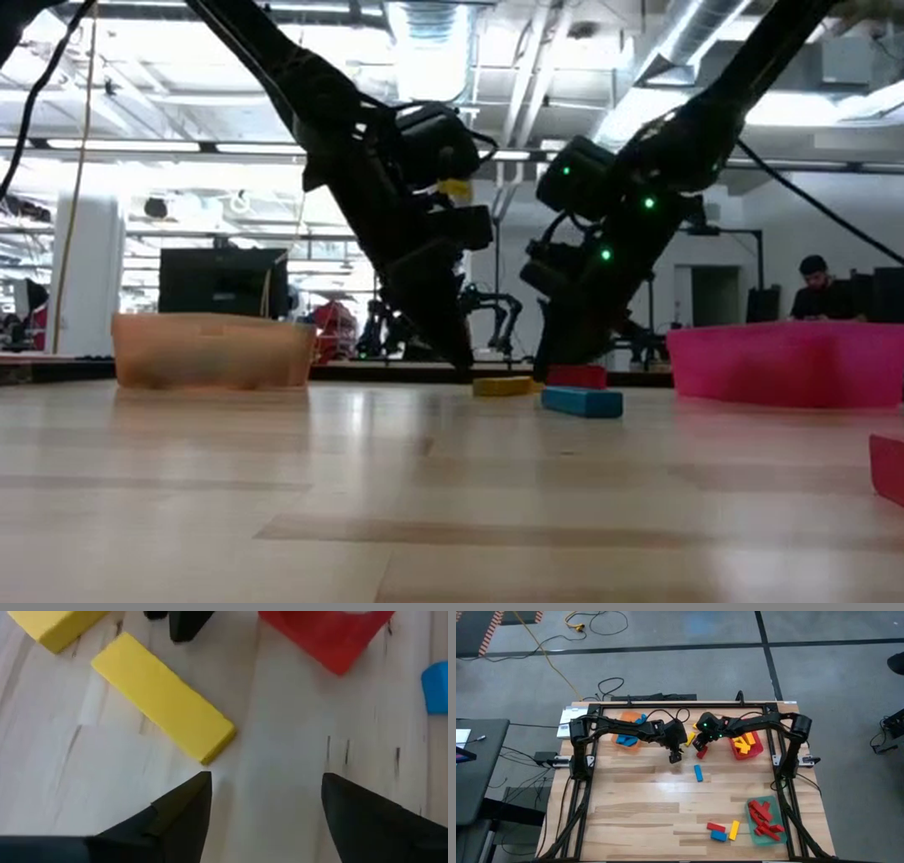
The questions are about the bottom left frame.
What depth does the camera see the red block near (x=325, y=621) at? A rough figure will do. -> It's about 14 cm away.
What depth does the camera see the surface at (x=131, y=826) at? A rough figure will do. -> It's about 6 cm away.
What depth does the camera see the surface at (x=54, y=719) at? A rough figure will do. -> It's about 15 cm away.
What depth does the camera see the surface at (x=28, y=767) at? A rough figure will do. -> It's about 14 cm away.
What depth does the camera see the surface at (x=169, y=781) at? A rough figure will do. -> It's about 14 cm away.
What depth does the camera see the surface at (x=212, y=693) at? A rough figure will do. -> It's about 15 cm away.
